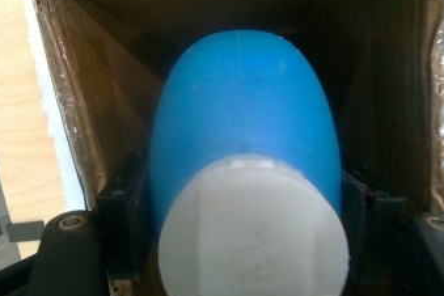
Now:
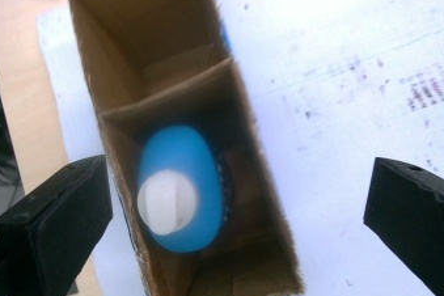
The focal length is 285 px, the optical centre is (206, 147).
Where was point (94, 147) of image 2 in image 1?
hidden
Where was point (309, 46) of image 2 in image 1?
out of view
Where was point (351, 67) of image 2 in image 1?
out of view
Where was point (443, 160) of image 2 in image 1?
out of view
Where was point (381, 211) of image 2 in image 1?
on the gripper
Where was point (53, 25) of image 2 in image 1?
out of view
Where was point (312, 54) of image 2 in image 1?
out of view
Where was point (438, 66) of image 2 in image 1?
out of view
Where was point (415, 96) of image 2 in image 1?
out of view
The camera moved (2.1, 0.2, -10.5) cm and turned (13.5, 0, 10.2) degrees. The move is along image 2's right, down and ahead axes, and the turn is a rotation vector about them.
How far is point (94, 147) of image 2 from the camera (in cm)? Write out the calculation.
In image 1: hidden, so can't triangulate
Estimated depth ≈ 36.5 cm
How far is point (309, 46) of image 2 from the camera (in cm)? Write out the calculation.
In image 1: out of view, so can't triangulate
Estimated depth ≈ 32.8 cm
